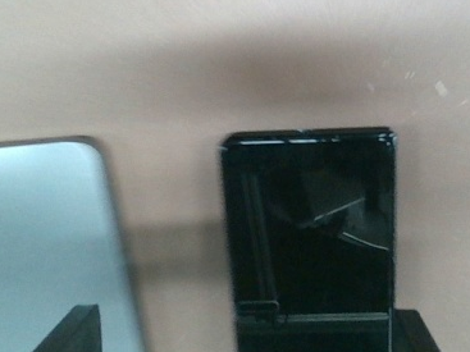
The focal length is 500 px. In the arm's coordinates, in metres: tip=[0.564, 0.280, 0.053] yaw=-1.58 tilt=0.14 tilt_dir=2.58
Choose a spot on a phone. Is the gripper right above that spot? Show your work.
Phone: pixel (314, 254)
Where the gripper would land: (264, 266)
Error right in the picture ≈ 0.020 m
Error up in the picture ≈ 0.006 m
Picture right, in the arm's axes = (cos(yaw), sin(yaw)) = (cos(-1.58), sin(-1.58)) = (-0.009, -1.000)
Picture up, in the arm's axes = (-sin(yaw), cos(yaw)) = (1.000, -0.009)
Move = error right · picture right + error up · picture up = 0.020 · (-0.009, -1.000) + 0.006 · (1.000, -0.009) = (0.006, -0.020) m
Goal = tip + move = (0.564, 0.280) + (0.006, -0.020) = (0.570, 0.260) m
Distance to move = √(0.006² + (-0.020)²) = 0.021 m
Lined up (within 0.02 m)? 0.021 ≥ 0.02, so no
